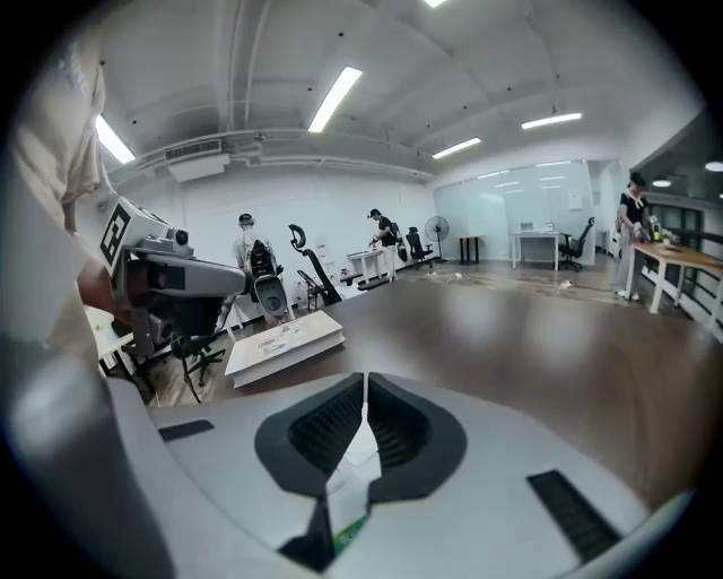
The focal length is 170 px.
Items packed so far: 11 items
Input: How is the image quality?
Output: The room is brightly lit, but the wide lens bends the view and darkens the corners.
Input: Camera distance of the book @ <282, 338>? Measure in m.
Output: ~0.39 m
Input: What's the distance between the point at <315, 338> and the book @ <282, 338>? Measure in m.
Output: ~0.10 m
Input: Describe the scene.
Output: A gripper is holding a thin white item with some green on it above a brown tabletop, with another gripper-like device at the left. Behind the table is a white-walled room with desks, office chairs and a standing fan. A few people wearing caps are standing around the room, some of them at tables.
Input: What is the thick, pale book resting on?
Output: It is lying on the brown tabletop.
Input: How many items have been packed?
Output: 11 items
